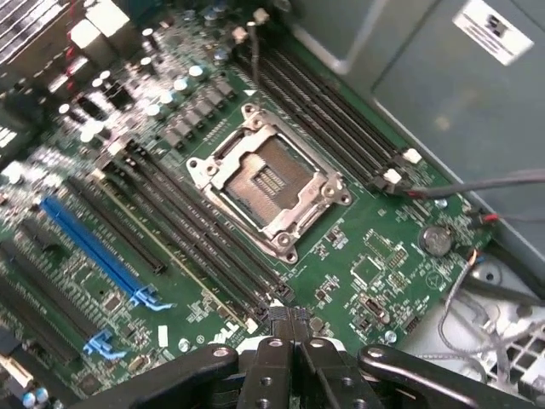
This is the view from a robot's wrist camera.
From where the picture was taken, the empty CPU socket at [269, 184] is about 23.7 cm away.
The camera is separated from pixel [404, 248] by 23.8 cm.
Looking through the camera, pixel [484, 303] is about 25.3 cm away.
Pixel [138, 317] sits 22.8 cm from the camera.
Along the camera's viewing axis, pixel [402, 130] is 24.0 cm out.
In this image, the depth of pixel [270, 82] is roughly 24.5 cm.
